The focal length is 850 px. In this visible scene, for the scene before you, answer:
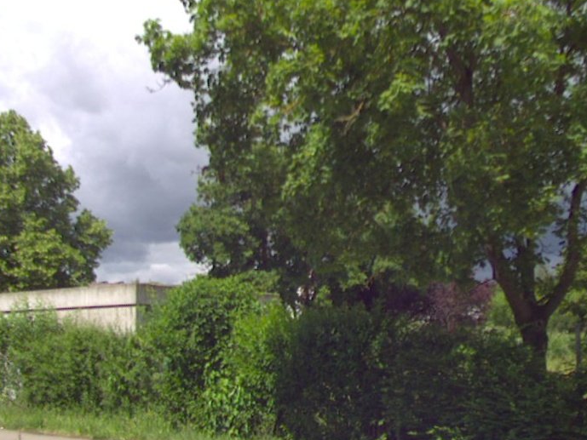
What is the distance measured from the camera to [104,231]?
39.7 metres

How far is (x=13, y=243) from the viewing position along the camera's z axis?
36723mm

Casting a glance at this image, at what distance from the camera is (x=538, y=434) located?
399 inches

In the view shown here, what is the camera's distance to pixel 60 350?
1697cm

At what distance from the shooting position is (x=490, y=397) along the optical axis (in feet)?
35.4

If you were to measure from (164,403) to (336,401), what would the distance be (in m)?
4.15

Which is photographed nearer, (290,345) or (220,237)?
(290,345)

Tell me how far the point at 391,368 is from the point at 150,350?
5385 millimetres

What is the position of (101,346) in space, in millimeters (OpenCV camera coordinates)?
(-3756, 2400, 16292)

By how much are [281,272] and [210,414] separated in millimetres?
24122

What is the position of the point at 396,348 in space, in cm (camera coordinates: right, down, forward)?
(143, 175, 1179)

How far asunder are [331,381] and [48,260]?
25759 mm

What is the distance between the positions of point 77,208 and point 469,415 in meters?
32.3

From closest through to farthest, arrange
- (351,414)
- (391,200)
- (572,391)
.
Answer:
(572,391) < (351,414) < (391,200)

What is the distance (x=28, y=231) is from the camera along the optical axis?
3715cm

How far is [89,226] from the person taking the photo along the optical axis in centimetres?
4052

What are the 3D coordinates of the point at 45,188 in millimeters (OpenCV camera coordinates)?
(-11185, -1336, 38128)

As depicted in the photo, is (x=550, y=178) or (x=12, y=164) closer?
(x=550, y=178)

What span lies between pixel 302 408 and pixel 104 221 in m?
28.9

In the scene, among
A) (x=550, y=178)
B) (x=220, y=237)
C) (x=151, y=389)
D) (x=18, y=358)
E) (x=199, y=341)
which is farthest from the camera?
(x=220, y=237)

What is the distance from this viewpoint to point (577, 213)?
34.4ft

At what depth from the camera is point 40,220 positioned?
128ft

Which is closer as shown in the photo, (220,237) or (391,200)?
(391,200)
